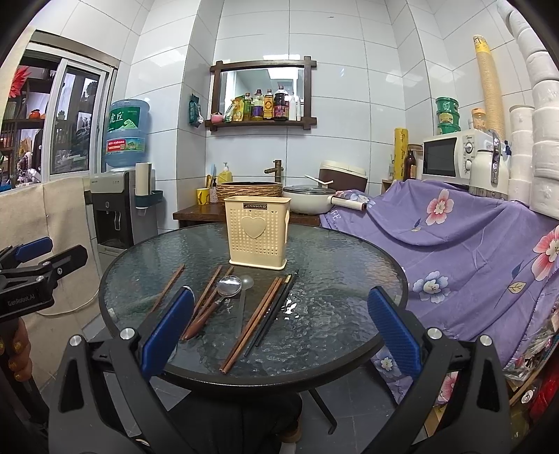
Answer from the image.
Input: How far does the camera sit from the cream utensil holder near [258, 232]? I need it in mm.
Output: 477 millimetres.
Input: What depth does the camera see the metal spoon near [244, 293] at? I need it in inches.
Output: 15.2 inches.
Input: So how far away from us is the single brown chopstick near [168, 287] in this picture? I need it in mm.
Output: 377 millimetres.
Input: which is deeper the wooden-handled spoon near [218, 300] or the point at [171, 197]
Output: The point at [171, 197].
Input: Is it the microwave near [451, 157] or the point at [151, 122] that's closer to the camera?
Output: The microwave near [451, 157].
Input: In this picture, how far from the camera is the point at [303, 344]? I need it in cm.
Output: 26.3 centimetres.
